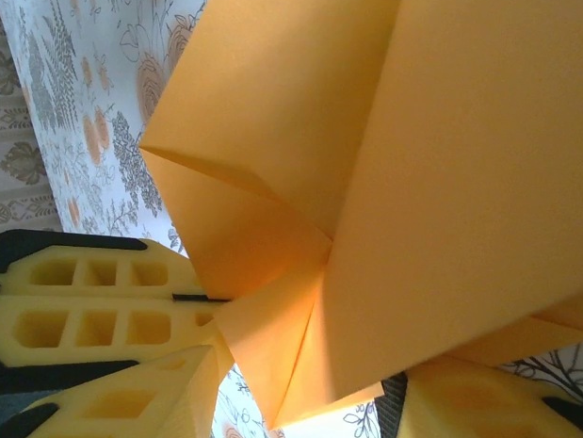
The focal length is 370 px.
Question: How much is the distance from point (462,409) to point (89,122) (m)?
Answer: about 0.306m

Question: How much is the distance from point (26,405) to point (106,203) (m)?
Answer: about 0.258m

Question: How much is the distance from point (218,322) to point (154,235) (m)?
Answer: about 0.142m

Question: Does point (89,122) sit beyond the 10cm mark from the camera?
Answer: yes

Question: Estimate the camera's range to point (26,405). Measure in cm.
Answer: about 7.1cm

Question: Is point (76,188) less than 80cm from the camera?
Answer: yes

